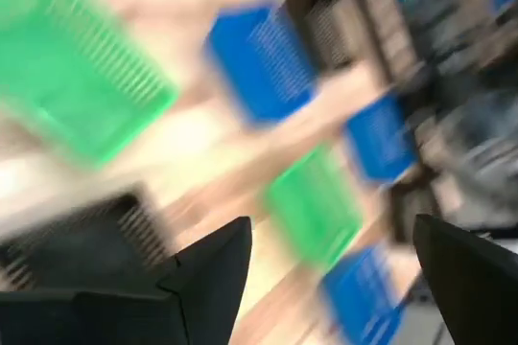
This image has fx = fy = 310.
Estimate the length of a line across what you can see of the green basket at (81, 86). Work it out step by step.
Actual size: about 12.2 cm
Edges: (15, 115), (116, 23)
Apparent size = sqrt((116 - 15)^2 + (115 - 23)^2) = 137 px
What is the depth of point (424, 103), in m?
0.757
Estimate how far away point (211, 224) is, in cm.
38.3
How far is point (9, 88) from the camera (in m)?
0.270
